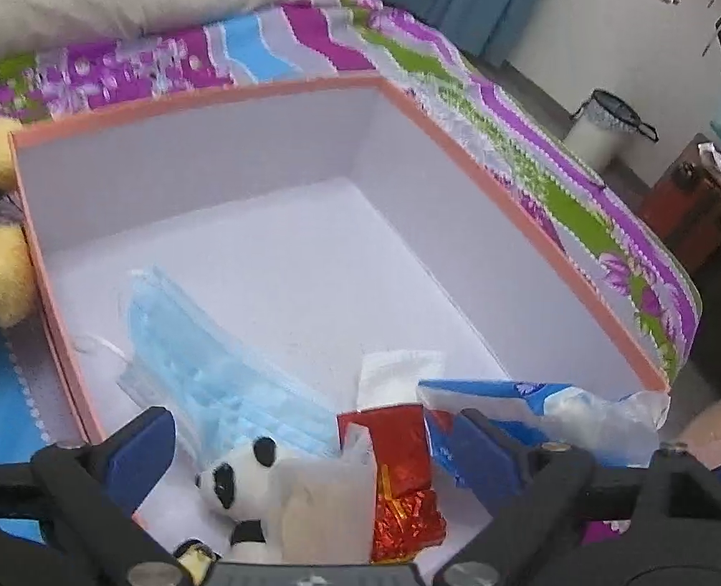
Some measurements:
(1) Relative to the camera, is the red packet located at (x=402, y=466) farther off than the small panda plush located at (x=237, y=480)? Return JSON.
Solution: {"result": true}
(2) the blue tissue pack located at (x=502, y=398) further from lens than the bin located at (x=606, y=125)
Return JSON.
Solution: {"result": false}
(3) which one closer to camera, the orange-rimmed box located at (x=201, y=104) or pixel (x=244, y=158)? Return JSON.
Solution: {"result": "orange-rimmed box located at (x=201, y=104)"}
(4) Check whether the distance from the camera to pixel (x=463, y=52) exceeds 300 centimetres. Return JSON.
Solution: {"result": false}
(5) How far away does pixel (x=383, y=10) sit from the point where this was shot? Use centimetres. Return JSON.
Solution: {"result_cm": 80.5}
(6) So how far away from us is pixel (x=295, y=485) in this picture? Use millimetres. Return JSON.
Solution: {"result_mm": 248}
